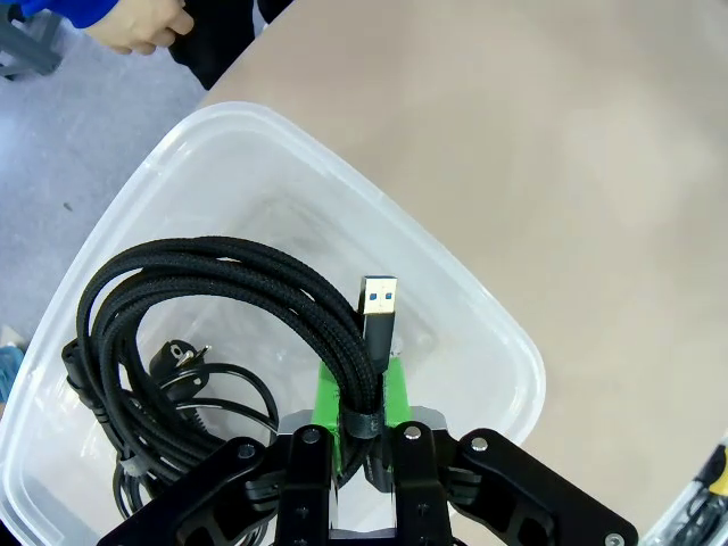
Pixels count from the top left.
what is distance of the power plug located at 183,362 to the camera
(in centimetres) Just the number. 23.8
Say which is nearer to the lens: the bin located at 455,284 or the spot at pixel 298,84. bin located at 455,284
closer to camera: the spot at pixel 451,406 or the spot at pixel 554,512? spot at pixel 554,512
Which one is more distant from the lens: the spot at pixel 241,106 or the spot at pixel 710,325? spot at pixel 710,325
